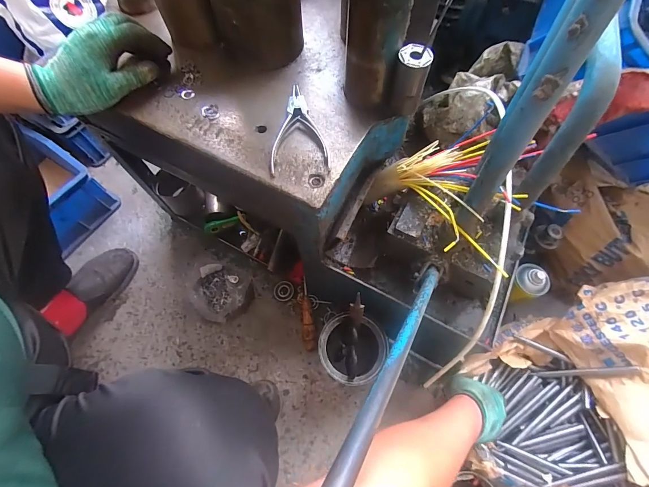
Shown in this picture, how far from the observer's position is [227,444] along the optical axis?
0.257m

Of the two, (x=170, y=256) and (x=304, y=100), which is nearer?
(x=304, y=100)

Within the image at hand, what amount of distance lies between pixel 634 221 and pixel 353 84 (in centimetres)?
62.4

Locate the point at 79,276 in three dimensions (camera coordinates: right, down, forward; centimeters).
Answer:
(-55.1, 7.1, 73.5)

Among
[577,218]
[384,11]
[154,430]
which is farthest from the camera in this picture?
[577,218]

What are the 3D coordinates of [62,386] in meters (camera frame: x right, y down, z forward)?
(-0.293, 0.159, 0.371)

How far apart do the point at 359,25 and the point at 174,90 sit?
0.254 metres

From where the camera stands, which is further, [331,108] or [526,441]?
[526,441]

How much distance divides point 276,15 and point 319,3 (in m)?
0.172

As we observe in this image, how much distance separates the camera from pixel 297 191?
1.186 ft

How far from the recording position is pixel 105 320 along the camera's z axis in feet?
2.459

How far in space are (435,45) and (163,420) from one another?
70.1 cm

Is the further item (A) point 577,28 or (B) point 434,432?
(B) point 434,432

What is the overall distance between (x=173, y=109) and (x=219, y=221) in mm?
387

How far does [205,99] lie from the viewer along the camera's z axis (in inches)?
16.23

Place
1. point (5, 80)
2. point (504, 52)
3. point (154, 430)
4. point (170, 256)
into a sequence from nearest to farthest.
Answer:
point (154, 430) → point (5, 80) → point (504, 52) → point (170, 256)

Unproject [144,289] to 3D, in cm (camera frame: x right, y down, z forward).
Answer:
(-42.8, 10.6, 77.3)

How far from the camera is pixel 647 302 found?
1.675 feet

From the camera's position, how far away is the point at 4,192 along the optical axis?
444 millimetres

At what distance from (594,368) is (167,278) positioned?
881 mm

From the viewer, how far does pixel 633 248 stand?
23.73 inches

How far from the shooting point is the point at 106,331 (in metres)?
0.736

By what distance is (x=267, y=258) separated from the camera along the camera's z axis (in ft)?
2.494
